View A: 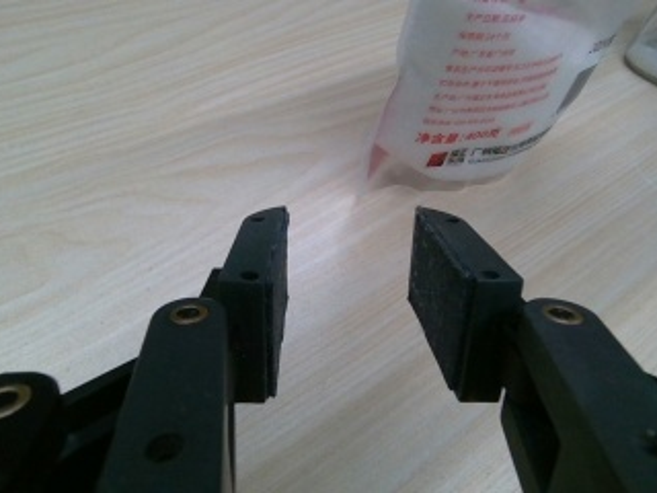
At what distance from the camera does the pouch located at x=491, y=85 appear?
About 0.162 meters from the camera.
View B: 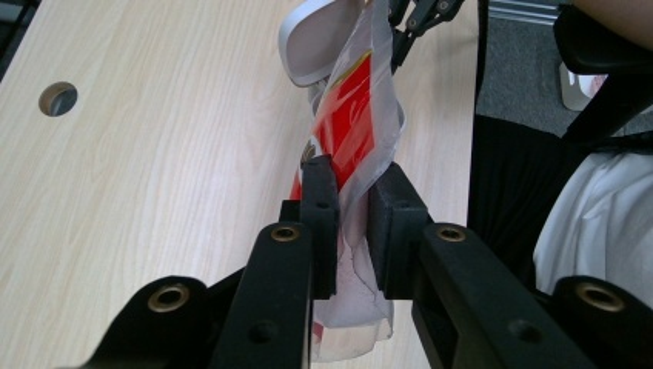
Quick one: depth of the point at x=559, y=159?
Around 0.455 meters.
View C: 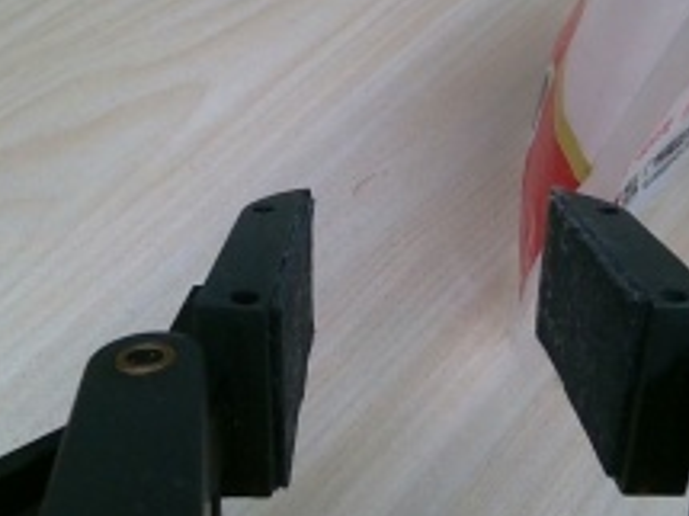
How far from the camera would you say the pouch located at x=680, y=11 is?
Roughly 0.095 meters from the viewpoint.
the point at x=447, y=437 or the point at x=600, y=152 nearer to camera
The point at x=600, y=152 is in front.
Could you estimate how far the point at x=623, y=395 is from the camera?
0.081 meters, roughly.
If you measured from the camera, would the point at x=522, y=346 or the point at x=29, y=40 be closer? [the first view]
The point at x=522, y=346 is closer.
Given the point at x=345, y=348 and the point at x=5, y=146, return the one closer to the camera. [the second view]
The point at x=345, y=348 sits closer.
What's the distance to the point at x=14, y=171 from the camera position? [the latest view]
Estimated at 0.193 meters.
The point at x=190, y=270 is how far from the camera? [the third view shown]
Somewhere near 0.181 meters.
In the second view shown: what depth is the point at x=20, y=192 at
It's roughly 0.387 meters from the lens.
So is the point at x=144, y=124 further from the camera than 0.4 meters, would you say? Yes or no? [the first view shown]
No.
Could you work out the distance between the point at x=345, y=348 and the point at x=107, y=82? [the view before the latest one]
Just about 0.459 meters.
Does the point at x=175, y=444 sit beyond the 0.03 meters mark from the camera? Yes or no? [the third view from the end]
Yes.
